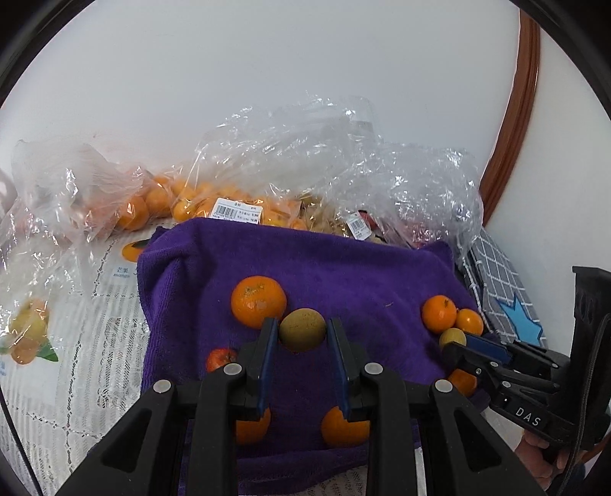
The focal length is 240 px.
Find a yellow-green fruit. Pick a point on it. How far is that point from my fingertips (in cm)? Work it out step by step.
Where the fingertips would meet: pixel (301, 325), depth ≈ 13.1 cm
Yellow-green fruit: pixel (302, 331), depth ≈ 11.8 cm
Ahead = object depth − fingertip depth = 11.8 − 13.1 = -1.3 cm
Right of the fingertips ≈ 0.0 cm
Down from the fingertips ≈ 0.0 cm
Straight-line distance = √(ahead² + right² + down²) = √((-1.3)² + 0.0² + 0.0²) = 1.3 cm
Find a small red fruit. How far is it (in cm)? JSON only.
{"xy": [219, 357], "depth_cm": 13.0}
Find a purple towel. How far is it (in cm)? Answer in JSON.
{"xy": [191, 266], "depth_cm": 17.4}
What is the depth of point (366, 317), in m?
0.22
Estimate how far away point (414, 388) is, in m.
0.07
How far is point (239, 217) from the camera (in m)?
0.25
